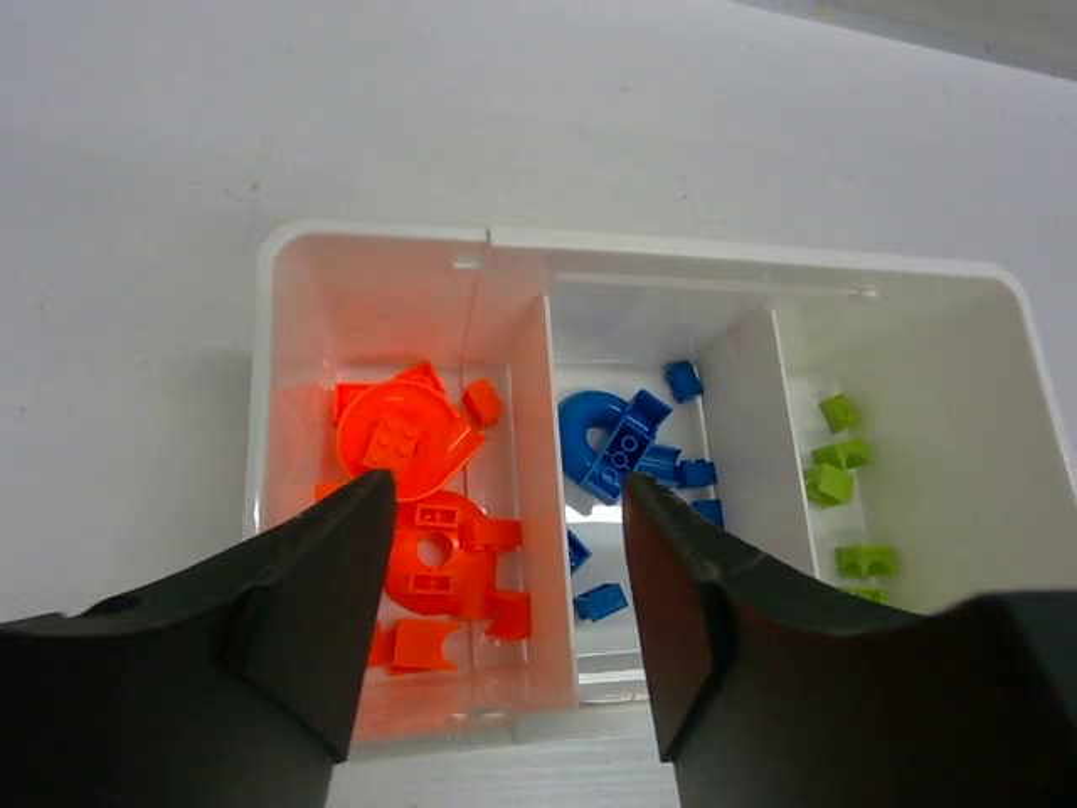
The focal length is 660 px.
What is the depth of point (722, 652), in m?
0.08
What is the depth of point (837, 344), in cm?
28.4
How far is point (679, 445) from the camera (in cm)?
28.8
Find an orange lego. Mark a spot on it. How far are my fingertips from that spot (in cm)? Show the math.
Where the fingertips would meet: pixel (516, 485), depth ≈ 14.9 cm
Orange lego: pixel (483, 404), depth ≈ 26.9 cm
Ahead = object depth - fingertip depth = 26.9 - 14.9 = 12.0 cm
Right of the fingertips ≈ -1.8 cm
Down from the fingertips ≈ -2.0 cm
Straight-line distance = √(ahead² + right² + down²) = √(12.0² + (-1.8)² + (-2.0)²) = 12.3 cm
